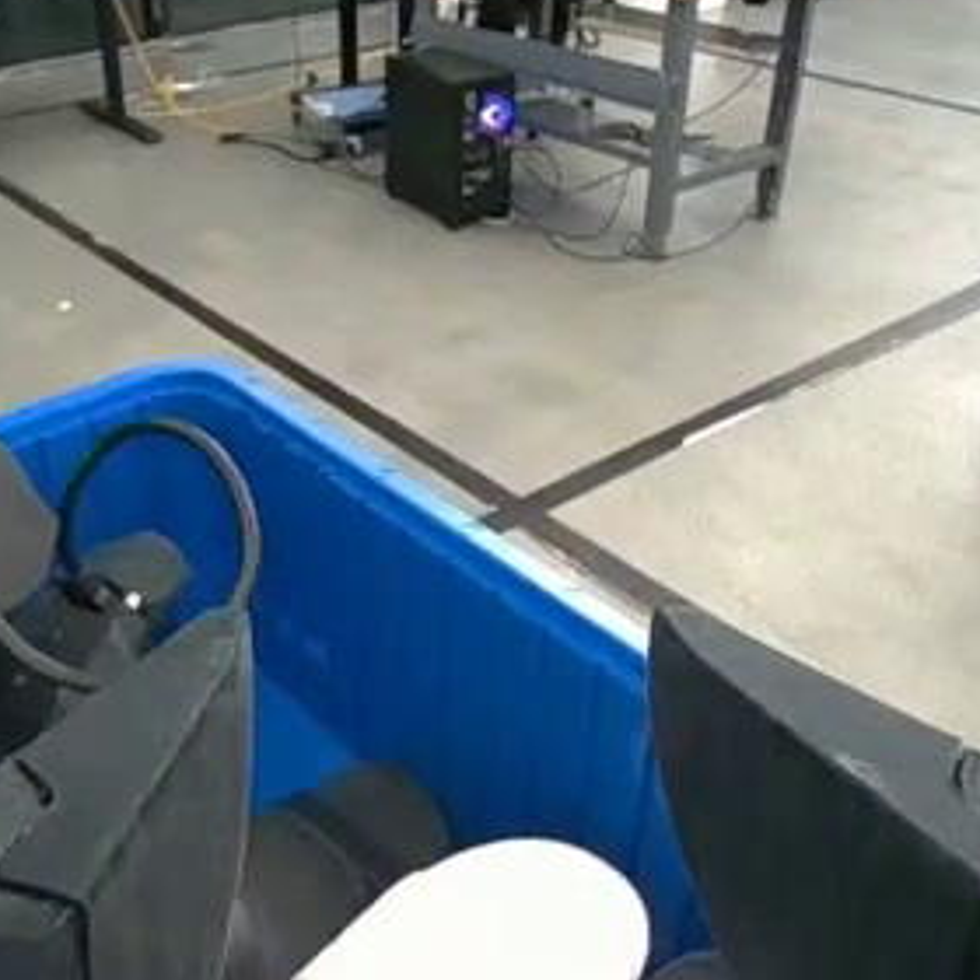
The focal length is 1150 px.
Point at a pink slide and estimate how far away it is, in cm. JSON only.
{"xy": [488, 960], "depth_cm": 43.8}
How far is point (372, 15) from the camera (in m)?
4.914
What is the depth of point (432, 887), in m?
0.468
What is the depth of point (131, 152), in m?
4.345
